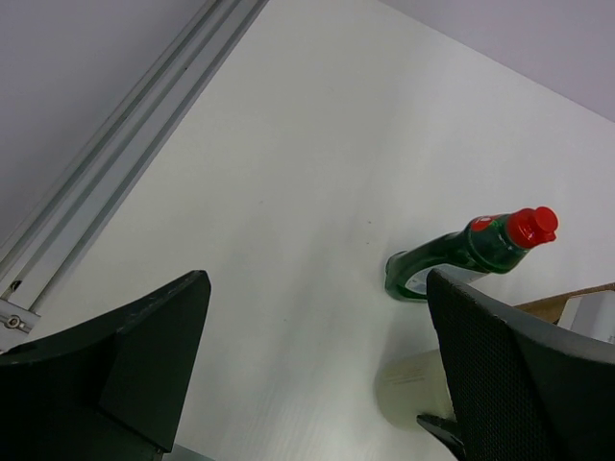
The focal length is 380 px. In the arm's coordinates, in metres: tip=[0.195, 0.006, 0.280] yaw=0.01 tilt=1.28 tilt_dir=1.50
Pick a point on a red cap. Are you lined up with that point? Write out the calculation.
Red cap: at (530, 228)
Going straight down, the gripper lands at: (255, 347)
Gap right in the picture: about 0.180 m
Gap up in the picture: about 0.069 m
Picture right, in the arm's axes = (cos(yaw), sin(yaw)) = (cos(0.01), sin(0.01)) = (1.000, 0.010)
Picture up, in the arm's axes = (-sin(yaw), cos(yaw)) = (-0.010, 1.000)
Move = gap right * picture right + gap up * picture up = 0.180 * (1.000, 0.010) + 0.069 * (-0.010, 1.000) = (0.179, 0.071) m
Target = tip + move = (0.195, 0.006) + (0.179, 0.071) = (0.374, 0.077) m
Length of the move = sqrt(0.179^2 + 0.071^2) = 0.193 m
Lined up (within 0.02 m)? 0.193 >= 0.02, so no
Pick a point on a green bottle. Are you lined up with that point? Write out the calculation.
Green bottle: at (492, 244)
Going straight down, the gripper lands at: (255, 347)
Gap right in the picture: about 0.169 m
Gap up in the picture: about 0.067 m
Picture right, in the arm's axes = (cos(yaw), sin(yaw)) = (cos(0.01), sin(0.01)) = (1.000, 0.010)
Picture up, in the arm's axes = (-sin(yaw), cos(yaw)) = (-0.010, 1.000)
Move = gap right * picture right + gap up * picture up = 0.169 * (1.000, 0.010) + 0.067 * (-0.010, 1.000) = (0.168, 0.069) m
Target = tip + move = (0.195, 0.006) + (0.168, 0.069) = (0.363, 0.075) m
Length of the move = sqrt(0.168^2 + 0.069^2) = 0.182 m
Lined up (within 0.02 m)? 0.182 >= 0.02, so no
